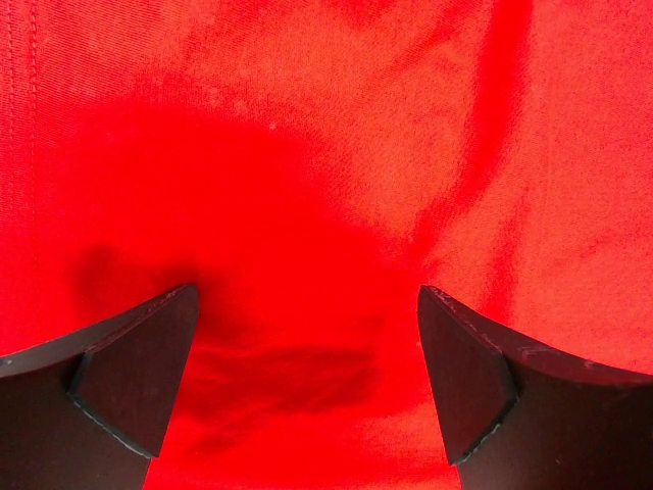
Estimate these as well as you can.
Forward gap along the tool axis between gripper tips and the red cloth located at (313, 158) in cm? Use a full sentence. Ignoring sideways offset, the red cloth is ahead of the fingertips along the tool axis by 3.0 centimeters.
